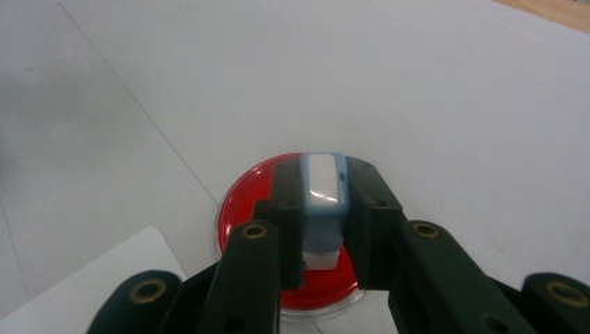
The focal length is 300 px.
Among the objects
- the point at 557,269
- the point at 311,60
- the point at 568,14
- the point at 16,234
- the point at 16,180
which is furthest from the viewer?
the point at 568,14

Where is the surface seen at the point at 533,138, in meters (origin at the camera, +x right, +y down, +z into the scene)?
(0.141, -0.017, 0.176)

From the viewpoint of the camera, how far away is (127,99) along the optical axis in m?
0.21

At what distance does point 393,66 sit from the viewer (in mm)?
221

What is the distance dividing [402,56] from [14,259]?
268 millimetres

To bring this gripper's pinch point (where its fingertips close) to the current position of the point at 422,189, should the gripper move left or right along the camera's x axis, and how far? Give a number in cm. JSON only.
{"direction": "right", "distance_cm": 5.9}

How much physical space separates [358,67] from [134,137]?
162 mm

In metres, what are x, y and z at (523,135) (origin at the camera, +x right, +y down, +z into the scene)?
(0.137, -0.019, 0.178)

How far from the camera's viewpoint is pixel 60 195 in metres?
0.17

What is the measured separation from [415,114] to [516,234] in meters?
0.09

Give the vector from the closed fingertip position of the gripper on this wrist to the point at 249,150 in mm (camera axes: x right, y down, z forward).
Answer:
(-35, -18, 69)

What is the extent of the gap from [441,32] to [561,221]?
168 mm

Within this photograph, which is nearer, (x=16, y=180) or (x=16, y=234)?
(x=16, y=234)

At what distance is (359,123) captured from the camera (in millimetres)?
190

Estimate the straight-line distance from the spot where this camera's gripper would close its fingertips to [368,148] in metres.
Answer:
0.08

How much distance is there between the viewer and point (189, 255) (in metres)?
0.14

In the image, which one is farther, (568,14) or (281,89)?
(568,14)

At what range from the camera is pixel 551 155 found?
16.9cm

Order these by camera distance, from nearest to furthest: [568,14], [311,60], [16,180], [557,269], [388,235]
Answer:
1. [388,235]
2. [557,269]
3. [16,180]
4. [311,60]
5. [568,14]

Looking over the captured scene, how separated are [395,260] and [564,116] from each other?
0.616 feet

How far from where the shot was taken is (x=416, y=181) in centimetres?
16.3

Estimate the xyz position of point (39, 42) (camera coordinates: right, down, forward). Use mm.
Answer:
(-220, -108, 259)

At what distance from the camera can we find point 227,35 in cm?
25.5

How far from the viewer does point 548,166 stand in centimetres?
16.5

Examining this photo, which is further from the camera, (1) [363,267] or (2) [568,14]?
(2) [568,14]

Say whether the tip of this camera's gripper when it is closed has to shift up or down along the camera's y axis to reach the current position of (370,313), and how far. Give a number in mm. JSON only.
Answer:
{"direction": "down", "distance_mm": 53}
